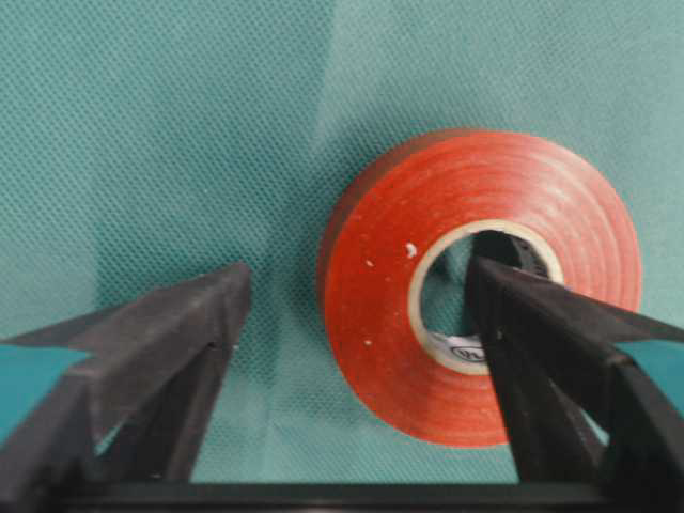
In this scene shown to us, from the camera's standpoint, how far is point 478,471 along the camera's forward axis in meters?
0.186

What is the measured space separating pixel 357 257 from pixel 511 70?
0.059 metres

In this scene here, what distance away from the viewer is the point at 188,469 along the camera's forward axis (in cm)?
12.5

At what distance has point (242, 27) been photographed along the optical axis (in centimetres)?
14.9

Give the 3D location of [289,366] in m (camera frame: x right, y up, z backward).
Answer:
(-0.010, -0.029, -0.171)

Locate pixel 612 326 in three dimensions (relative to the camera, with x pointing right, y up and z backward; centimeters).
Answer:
(3.9, -1.0, -9.5)

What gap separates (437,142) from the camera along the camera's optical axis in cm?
14.6

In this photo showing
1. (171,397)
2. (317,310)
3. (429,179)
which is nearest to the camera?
(171,397)

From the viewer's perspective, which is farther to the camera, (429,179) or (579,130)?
(579,130)

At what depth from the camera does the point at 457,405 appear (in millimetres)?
159

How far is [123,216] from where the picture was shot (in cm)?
15.5

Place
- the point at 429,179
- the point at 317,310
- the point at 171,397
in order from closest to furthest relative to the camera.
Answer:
the point at 171,397, the point at 429,179, the point at 317,310

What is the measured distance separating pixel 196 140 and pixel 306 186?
0.027 meters

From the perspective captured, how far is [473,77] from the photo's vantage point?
16.0cm

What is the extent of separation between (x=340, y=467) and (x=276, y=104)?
95 millimetres

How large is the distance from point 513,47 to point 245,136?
2.62 inches

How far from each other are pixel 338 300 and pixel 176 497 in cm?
7.9

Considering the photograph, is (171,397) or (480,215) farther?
(480,215)

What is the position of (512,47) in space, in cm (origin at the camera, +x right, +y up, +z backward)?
(4.3, 4.8, -16.0)

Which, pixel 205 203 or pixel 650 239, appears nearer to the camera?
pixel 205 203

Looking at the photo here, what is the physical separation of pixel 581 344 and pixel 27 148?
0.120 m

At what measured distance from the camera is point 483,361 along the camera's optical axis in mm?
140

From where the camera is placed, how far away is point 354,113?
158mm
